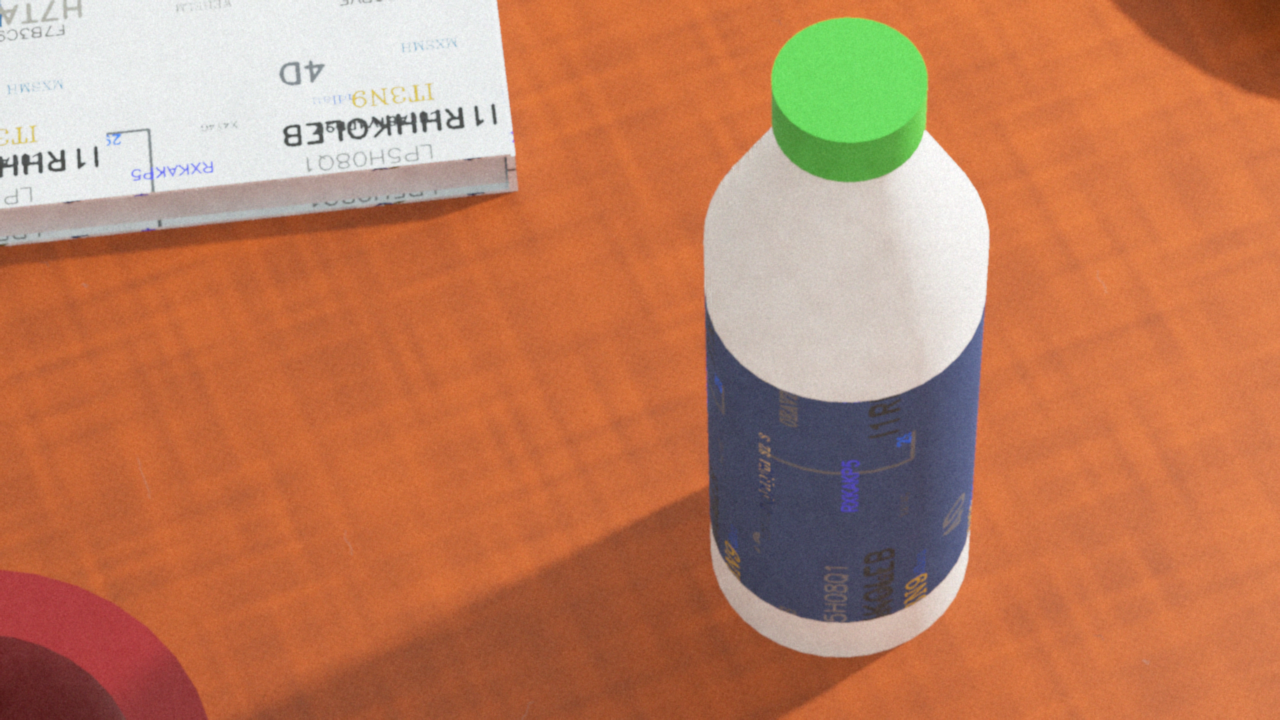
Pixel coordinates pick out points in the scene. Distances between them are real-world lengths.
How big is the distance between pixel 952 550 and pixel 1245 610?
0.069 meters

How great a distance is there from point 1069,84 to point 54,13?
0.243 m

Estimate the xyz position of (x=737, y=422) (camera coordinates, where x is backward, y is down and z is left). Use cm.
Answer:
(-94.3, 1.3, -2.0)

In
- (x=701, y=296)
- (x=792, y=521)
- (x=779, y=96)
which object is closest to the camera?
(x=779, y=96)

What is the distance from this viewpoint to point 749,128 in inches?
42.65

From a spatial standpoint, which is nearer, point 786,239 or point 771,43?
point 786,239

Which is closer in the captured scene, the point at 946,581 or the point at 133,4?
the point at 946,581

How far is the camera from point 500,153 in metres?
1.063

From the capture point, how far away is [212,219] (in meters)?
1.071

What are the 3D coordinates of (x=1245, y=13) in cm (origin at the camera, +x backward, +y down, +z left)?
(-109.9, -8.3, -14.6)

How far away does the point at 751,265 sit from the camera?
903mm

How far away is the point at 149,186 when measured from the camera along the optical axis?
3.477 feet

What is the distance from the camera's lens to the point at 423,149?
3.490ft

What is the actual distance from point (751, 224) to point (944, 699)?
0.479 feet

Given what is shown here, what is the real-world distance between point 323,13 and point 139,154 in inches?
2.29

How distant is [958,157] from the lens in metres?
1.077

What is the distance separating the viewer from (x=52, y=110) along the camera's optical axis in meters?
1.073

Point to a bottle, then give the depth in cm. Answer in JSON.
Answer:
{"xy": [843, 352], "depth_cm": 90.3}
